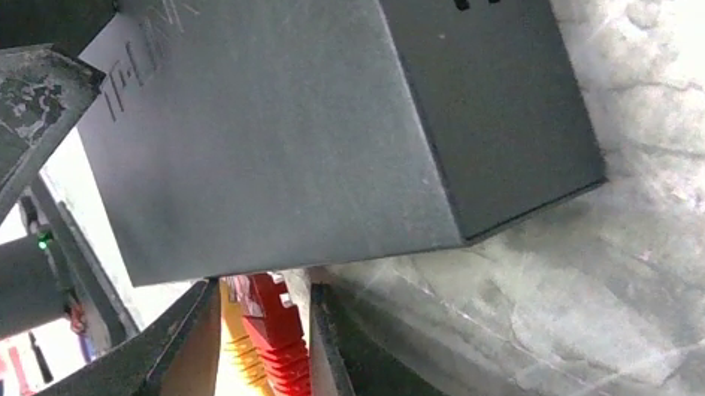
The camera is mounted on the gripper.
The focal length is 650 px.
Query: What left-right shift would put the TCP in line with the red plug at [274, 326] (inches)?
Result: 0.1 right
